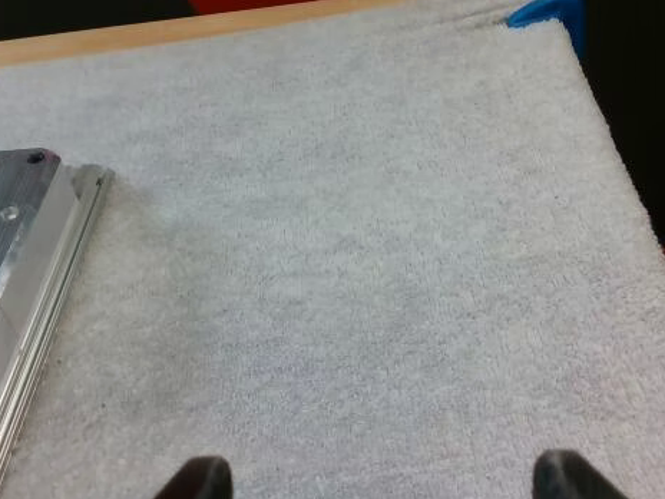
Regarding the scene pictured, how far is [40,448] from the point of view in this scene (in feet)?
1.35

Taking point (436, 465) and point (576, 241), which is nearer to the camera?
point (436, 465)

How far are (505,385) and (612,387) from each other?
47 mm

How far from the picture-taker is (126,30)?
2.361 ft

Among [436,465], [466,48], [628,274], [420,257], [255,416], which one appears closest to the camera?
[436,465]

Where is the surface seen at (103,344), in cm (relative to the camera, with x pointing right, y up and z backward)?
(-11.9, -5.0, -45.6)

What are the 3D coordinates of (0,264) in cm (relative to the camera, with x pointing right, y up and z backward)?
(-16.1, -0.7, -42.6)

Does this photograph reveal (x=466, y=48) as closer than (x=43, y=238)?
No

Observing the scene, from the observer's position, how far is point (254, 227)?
0.51m

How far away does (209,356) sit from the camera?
1.444ft

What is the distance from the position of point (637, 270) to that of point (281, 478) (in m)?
0.21

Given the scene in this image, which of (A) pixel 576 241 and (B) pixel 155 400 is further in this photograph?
(A) pixel 576 241

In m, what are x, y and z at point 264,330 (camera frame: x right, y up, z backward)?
(-0.035, -0.042, -0.449)

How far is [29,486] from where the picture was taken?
1.301ft

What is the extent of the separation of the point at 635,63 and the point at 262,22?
0.59 meters

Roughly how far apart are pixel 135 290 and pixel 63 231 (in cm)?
5.2

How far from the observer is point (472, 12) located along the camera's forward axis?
2.179 ft

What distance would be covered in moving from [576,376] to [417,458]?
3.31 inches

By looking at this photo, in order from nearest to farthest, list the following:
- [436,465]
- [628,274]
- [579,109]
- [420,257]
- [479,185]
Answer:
[436,465], [628,274], [420,257], [479,185], [579,109]

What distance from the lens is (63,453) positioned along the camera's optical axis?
40.8 centimetres

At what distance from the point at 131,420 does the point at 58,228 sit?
125mm

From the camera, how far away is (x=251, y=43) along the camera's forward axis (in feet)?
2.21

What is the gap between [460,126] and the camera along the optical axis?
558 millimetres
